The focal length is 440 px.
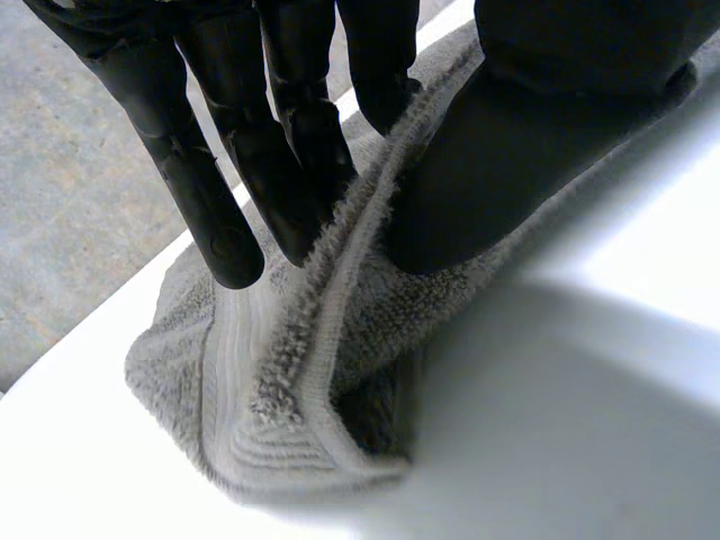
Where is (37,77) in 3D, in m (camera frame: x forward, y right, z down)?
(0.523, -0.386, -0.235)

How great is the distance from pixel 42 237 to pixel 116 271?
9.5 cm

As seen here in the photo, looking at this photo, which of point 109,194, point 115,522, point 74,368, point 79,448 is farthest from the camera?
point 109,194

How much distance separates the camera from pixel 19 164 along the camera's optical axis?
0.534 meters

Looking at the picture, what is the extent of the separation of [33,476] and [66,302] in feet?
0.984

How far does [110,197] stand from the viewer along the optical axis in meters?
0.584

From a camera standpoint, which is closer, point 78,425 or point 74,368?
point 78,425

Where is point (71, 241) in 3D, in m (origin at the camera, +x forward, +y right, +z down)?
(0.576, -0.381, -0.043)

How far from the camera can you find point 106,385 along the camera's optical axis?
0.401 metres

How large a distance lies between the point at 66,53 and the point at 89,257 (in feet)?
0.827

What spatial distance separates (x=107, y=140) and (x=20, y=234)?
160 mm

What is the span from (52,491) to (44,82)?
0.466 m

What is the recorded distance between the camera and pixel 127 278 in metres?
0.613

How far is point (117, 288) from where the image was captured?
2.002 feet

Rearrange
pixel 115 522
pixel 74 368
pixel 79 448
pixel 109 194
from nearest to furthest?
pixel 115 522 → pixel 79 448 → pixel 74 368 → pixel 109 194

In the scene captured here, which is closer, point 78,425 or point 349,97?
point 78,425

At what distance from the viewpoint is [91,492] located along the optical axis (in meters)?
0.304

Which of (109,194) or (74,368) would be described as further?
(109,194)

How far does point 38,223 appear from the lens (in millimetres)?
556

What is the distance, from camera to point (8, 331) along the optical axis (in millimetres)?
569

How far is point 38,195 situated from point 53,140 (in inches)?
2.81

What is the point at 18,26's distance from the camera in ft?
1.661

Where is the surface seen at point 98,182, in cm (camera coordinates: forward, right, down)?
(57.4, -34.4, -11.9)
